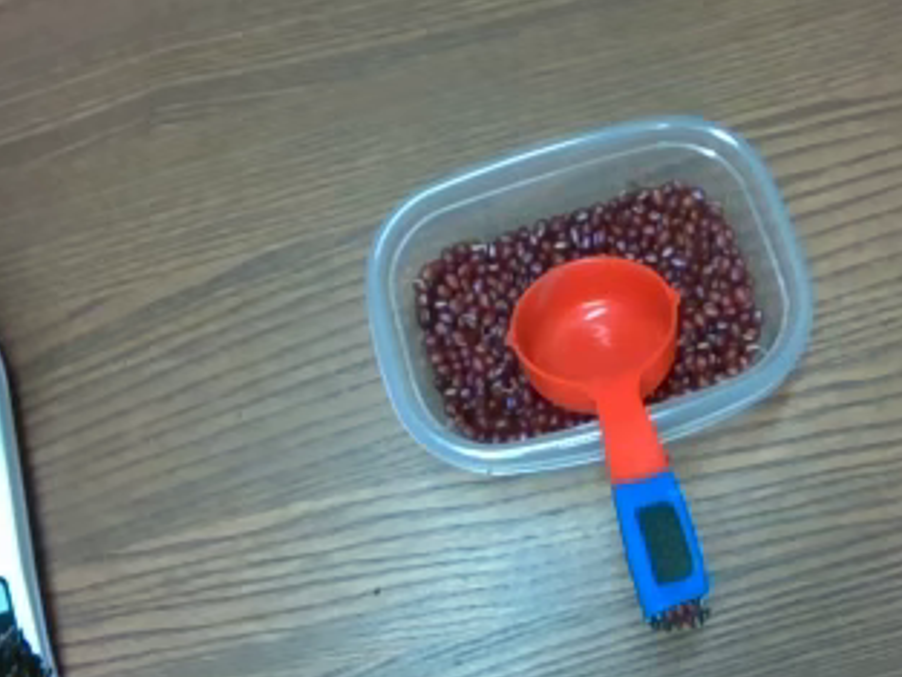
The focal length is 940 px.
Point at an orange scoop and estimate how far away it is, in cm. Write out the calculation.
Position in the image: (592, 335)
Endpoints: (525, 370), (667, 370)
Apparent size = 667 − 525 = 142 px
True size ≈ 5.6 cm
Depth = focal length × true size / apparent size = 940 × 5.6 / 142 = 37.1 cm
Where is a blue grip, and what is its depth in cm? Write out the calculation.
Position in the image: (664, 548)
Endpoints: (643, 480), (678, 605)
Apparent size = √((678 − 643)² + (605 − 480)²) = 130 px
True size ≈ 4.1 cm
Depth = focal length × true size / apparent size = 940 × 4.1 / 130 = 29.6 cm
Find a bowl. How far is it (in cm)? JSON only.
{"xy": [560, 177], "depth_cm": 37.1}
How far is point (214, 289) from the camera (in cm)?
44.1
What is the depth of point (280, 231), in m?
0.45
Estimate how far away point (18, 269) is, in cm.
45.4
